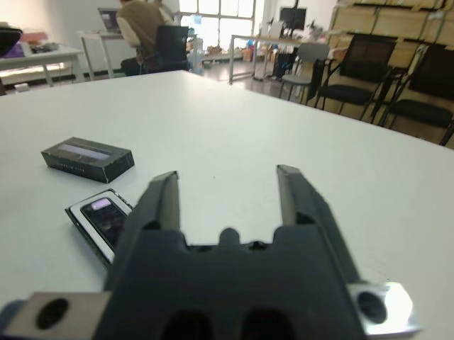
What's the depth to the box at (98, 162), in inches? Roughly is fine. Maybe 11 inches.
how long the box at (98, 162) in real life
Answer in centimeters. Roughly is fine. Around 12 centimeters long.
